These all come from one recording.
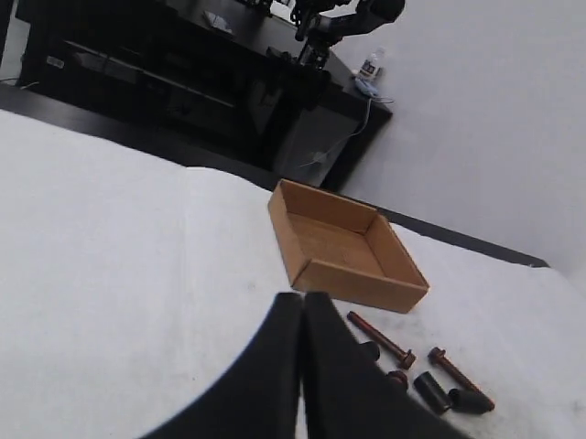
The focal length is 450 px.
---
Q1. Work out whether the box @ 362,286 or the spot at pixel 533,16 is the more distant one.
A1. the spot at pixel 533,16

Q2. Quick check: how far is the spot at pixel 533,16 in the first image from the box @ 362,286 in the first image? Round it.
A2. about 94cm

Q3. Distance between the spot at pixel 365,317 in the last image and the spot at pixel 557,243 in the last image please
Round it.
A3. about 66cm

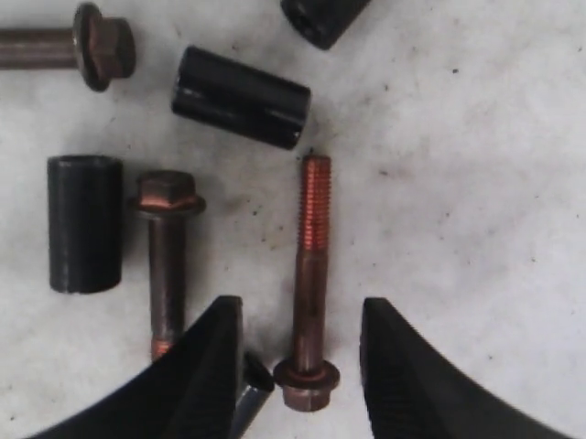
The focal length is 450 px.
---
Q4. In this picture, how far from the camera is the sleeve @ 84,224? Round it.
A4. about 11cm

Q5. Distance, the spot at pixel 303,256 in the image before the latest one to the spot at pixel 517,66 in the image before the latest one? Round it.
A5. about 90cm

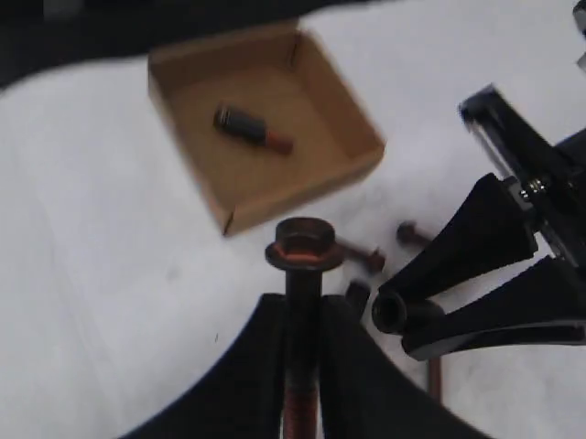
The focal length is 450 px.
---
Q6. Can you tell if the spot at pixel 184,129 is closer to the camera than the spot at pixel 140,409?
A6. no

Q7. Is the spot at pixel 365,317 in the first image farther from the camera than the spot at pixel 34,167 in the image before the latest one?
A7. yes

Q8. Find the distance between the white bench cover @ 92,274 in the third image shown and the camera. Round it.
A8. about 31cm

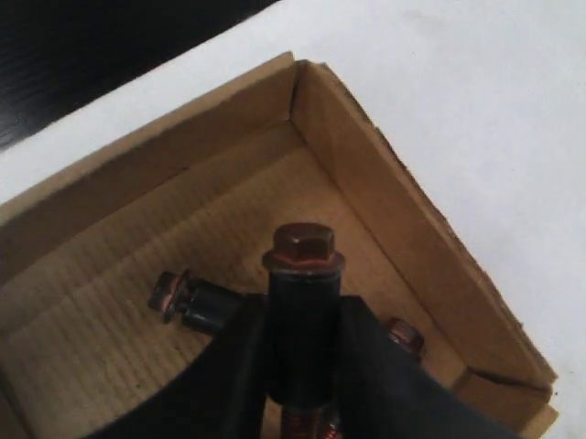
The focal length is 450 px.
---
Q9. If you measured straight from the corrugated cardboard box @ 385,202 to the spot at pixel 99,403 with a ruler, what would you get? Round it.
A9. about 13cm

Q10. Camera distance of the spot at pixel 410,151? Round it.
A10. about 21cm

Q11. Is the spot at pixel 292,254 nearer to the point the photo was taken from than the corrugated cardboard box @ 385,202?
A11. yes

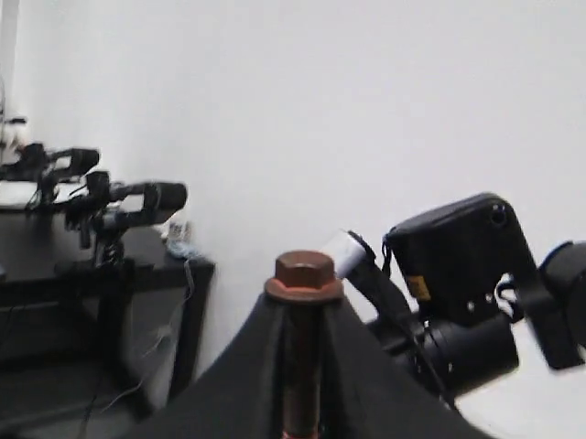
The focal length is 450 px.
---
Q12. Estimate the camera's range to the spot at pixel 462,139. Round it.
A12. about 61cm

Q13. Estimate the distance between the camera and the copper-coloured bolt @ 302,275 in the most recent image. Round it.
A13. about 11cm

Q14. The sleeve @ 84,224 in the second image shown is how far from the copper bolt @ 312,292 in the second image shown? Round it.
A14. about 6cm

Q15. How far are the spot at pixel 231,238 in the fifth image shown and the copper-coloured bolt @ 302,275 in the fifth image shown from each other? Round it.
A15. about 86cm

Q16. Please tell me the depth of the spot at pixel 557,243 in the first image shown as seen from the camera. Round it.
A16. about 90cm

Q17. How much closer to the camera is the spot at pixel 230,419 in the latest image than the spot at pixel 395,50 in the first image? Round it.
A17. 137cm

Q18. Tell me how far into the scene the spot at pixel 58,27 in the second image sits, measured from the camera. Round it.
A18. about 11cm

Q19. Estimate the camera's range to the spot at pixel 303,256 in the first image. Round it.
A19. about 40cm

